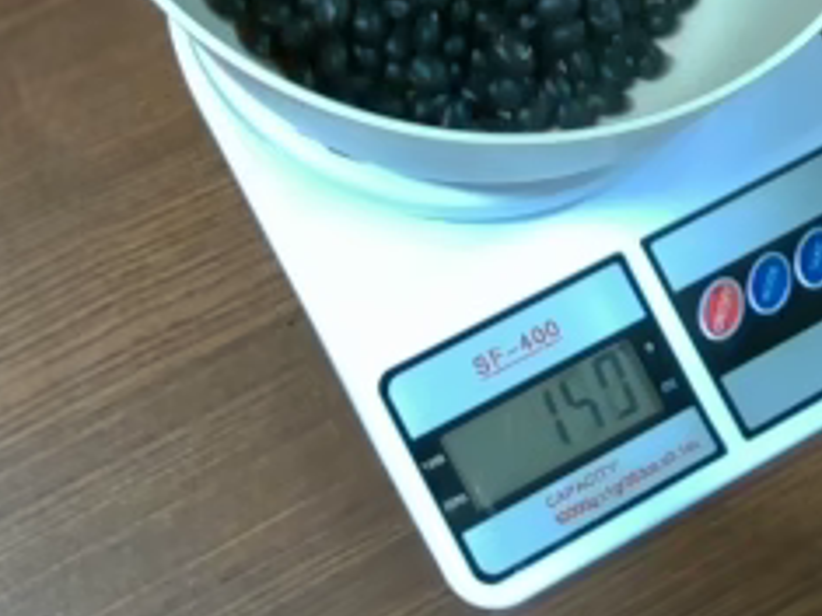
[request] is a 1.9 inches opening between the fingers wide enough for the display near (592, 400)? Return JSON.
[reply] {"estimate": true}
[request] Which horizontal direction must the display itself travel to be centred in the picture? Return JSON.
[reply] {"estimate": "left"}
